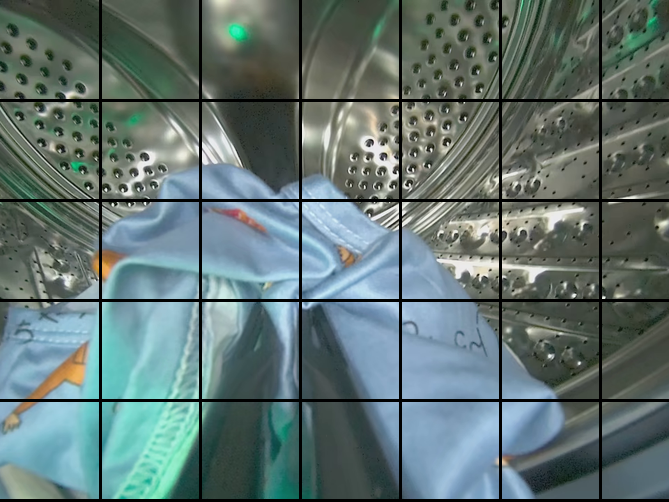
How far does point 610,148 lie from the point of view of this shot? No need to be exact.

24 cm

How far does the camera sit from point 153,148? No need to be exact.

31 cm

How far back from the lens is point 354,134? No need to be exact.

33 cm

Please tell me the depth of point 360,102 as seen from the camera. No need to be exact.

32 cm

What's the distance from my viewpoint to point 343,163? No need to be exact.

35 cm

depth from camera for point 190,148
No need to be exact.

32 cm

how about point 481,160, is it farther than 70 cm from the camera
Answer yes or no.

no

